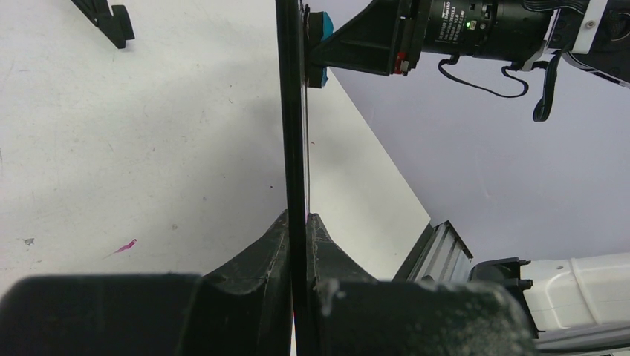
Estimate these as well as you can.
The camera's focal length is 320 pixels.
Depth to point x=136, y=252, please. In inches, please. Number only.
9.5
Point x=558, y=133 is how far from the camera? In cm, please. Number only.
53.6
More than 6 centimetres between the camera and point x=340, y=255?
yes
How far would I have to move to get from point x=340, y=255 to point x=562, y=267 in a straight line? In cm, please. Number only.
35.4
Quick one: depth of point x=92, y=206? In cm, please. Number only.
23.6
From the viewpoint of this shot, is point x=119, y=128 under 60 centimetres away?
yes
